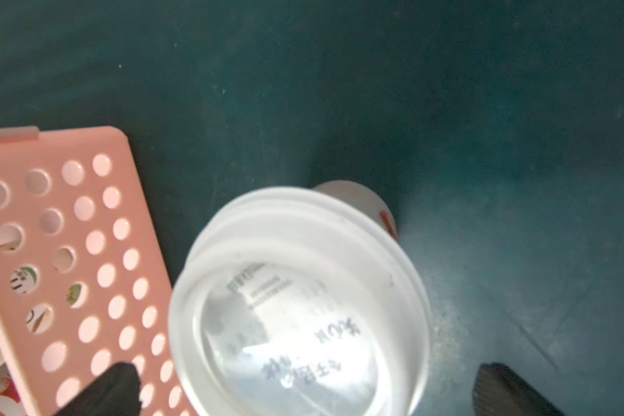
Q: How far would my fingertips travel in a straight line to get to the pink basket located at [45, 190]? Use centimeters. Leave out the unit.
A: 11.3
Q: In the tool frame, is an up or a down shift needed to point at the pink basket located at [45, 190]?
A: up
